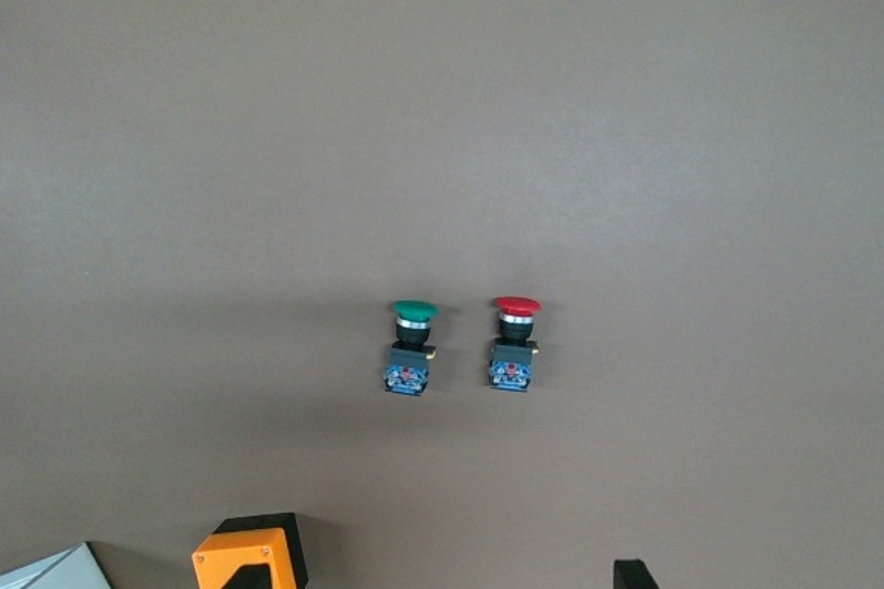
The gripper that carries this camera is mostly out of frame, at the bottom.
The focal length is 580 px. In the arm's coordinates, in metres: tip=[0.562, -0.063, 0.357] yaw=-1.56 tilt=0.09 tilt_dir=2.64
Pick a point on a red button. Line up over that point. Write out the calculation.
Red button: at (513, 305)
Going straight down, the gripper lands at: (483, 350)
Offset right in the image ≈ 0.026 m
Offset up in the image ≈ 0.043 m
Image right, in the arm's axes = (cos(yaw), sin(yaw)) = (cos(-1.56), sin(-1.56)) = (0.011, -1.000)
Image up, in the arm's axes = (-sin(yaw), cos(yaw)) = (1.000, 0.011)
Move = offset right * image right + offset up * image up = 0.026 * (0.011, -1.000) + 0.043 * (1.000, 0.011) = (0.043, -0.026) m
Target = tip + move = (0.562, -0.063) + (0.043, -0.026) = (0.605, -0.089) m
Distance to move = sqrt(0.043^2 + (-0.026)^2) = 0.050 m
Lined up before moving (within 0.02 m)? 0.050 >= 0.02, so no
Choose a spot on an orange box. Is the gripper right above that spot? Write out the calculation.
Orange box: at (220, 553)
Going straight down, the gripper lands at: (483, 350)
Offset right in the image ≈ -0.228 m
Offset up in the image ≈ -0.169 m
Image right, in the arm's axes = (cos(yaw), sin(yaw)) = (cos(-1.56), sin(-1.56)) = (0.011, -1.000)
Image up, in the arm's axes = (-sin(yaw), cos(yaw)) = (1.000, 0.011)
Move = offset right * image right + offset up * image up = -0.228 * (0.011, -1.000) + (-0.169) * (1.000, 0.011) = (-0.172, 0.226) m
Target = tip + move = (0.562, -0.063) + (-0.172, 0.226) = (0.390, 0.163) m
Distance to move = sqrt((-0.172)^2 + 0.226^2) = 0.284 m
Lined up (within 0.02 m)? 0.284 >= 0.02, so no
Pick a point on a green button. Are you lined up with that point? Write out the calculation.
Green button: at (413, 310)
Going straight down, the gripper lands at: (483, 350)
Offset right in the image ≈ -0.058 m
Offset up in the image ≈ 0.039 m
Image right, in the arm's axes = (cos(yaw), sin(yaw)) = (cos(-1.56), sin(-1.56)) = (0.011, -1.000)
Image up, in the arm's axes = (-sin(yaw), cos(yaw)) = (1.000, 0.011)
Move = offset right * image right + offset up * image up = -0.058 * (0.011, -1.000) + 0.039 * (1.000, 0.011) = (0.038, 0.058) m
Target = tip + move = (0.562, -0.063) + (0.038, 0.058) = (0.600, -0.005) m
Distance to move = sqrt(0.038^2 + 0.058^2) = 0.069 m
Lined up (within 0.02 m)? 0.069 >= 0.02, so no
